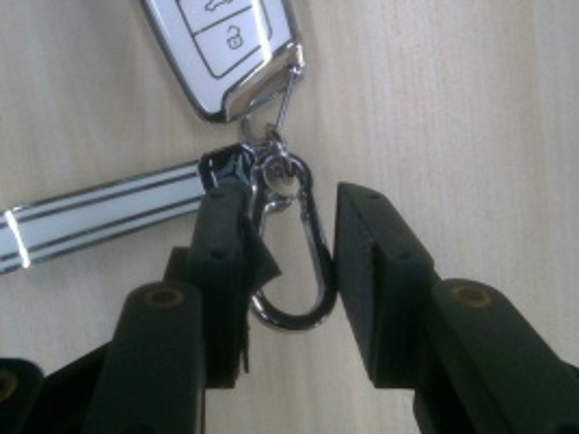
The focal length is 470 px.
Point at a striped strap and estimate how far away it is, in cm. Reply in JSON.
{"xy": [83, 219], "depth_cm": 13.8}
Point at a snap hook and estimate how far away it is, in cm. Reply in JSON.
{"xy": [297, 255], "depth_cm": 14.0}
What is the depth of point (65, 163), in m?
0.15
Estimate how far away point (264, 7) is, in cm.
12.7
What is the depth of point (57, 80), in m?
0.14
